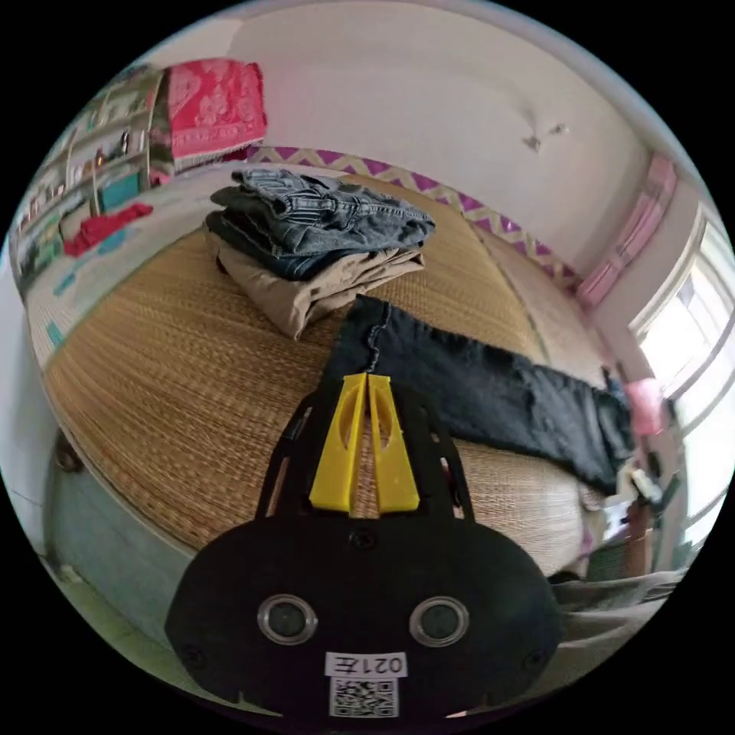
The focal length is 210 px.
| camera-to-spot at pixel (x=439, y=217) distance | 1.307 m |
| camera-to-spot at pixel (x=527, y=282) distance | 1.161 m |
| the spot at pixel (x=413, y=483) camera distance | 0.068 m |
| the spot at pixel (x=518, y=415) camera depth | 0.396 m |
